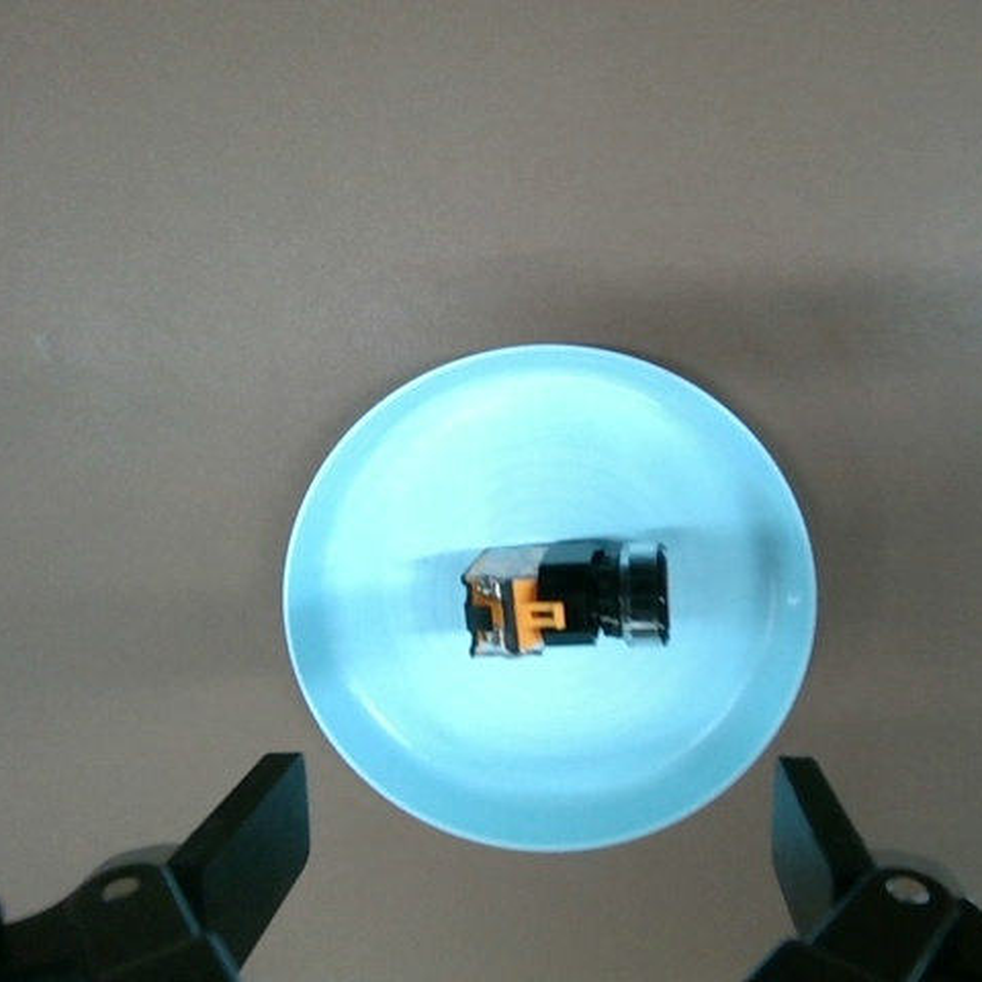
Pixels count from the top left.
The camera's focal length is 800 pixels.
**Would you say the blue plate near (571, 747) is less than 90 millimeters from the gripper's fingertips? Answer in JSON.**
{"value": false}

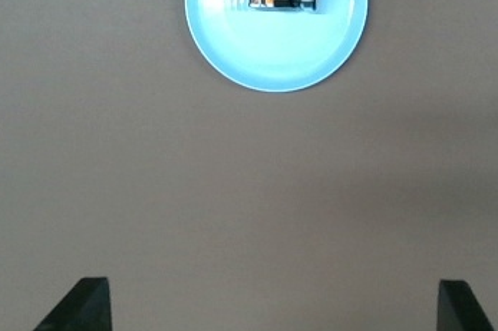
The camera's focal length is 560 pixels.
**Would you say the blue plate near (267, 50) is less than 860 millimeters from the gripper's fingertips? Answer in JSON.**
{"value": true}

